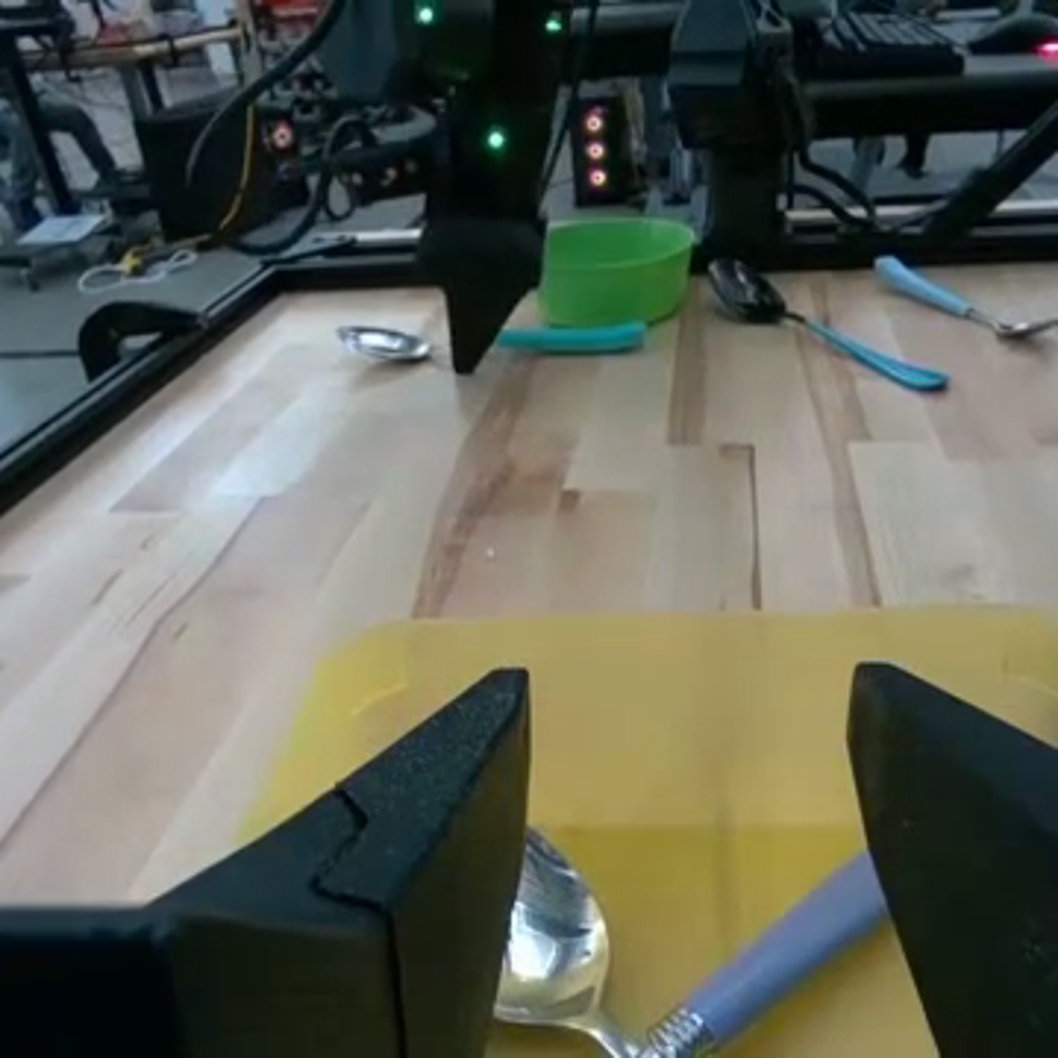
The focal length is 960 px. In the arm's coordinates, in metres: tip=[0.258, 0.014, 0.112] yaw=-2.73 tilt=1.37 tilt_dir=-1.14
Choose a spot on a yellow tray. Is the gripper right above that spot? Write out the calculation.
Yellow tray: pixel (692, 774)
Where the gripper would land: below the image
Error right in the image ≈ 0.005 m
Error up in the image ≈ 0.114 m
Image right, in the arm's axes = (cos(yaw), sin(yaw)) = (cos(-2.73), sin(-2.73)) = (-0.916, -0.400)
Image up, in the arm's axes = (-sin(yaw), cos(yaw)) = (0.400, -0.916)
Move = error right × image right + error up × image up = 0.005 × (-0.916, -0.400) + 0.114 × (0.400, -0.916) = (0.041, -0.106) m
New position = tip + move = (0.258, 0.014) + (0.041, -0.106) = (0.299, -0.092) m
Length of the move = √(0.041² + (-0.106)²) = 0.114 m
Lined up (within 0.02 m)? 0.114 ≥ 0.02, so no
